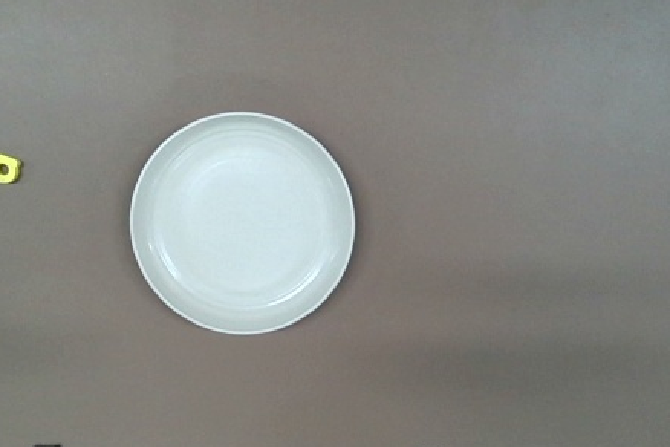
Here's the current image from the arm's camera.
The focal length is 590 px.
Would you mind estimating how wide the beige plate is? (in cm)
20.0
